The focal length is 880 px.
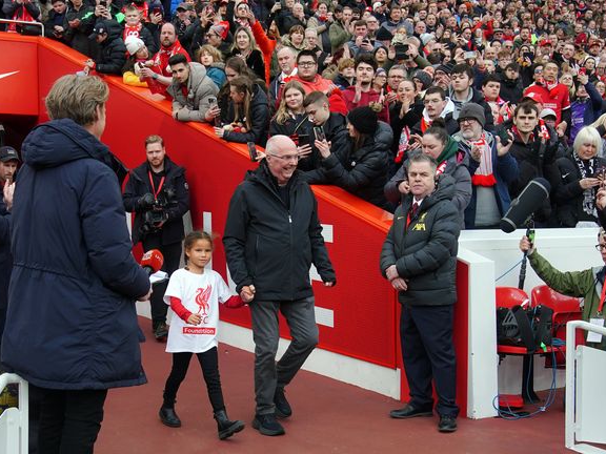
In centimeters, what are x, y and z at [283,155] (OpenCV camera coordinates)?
(-13, -48, 581)

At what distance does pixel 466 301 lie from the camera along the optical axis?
20.2ft

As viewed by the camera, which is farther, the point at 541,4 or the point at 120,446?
the point at 541,4

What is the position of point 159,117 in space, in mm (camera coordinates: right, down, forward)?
(-1493, -1143, 9147)

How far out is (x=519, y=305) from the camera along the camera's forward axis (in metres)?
6.54

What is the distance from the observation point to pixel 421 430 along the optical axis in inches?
232

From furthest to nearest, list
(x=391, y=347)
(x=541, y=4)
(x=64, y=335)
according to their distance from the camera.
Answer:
1. (x=541, y=4)
2. (x=391, y=347)
3. (x=64, y=335)

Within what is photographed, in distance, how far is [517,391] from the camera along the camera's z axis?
6.70 metres

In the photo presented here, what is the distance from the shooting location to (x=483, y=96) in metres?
9.86

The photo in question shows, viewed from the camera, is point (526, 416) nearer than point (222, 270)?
Yes

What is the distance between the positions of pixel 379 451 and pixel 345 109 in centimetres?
395

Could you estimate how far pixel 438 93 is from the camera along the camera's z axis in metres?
7.78

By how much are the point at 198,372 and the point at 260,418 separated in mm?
1500

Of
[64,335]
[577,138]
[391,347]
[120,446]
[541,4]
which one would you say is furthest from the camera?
[541,4]

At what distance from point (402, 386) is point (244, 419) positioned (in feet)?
4.15

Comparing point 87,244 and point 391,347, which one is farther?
point 391,347

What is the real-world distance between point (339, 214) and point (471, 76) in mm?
3176

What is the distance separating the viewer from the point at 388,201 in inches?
280

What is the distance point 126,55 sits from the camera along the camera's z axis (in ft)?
33.5

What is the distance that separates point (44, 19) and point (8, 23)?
2.57 feet

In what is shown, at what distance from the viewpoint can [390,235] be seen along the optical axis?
247 inches

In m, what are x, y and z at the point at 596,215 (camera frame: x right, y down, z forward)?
(2.71, -0.10, 8.16)

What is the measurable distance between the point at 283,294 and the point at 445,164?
1768mm
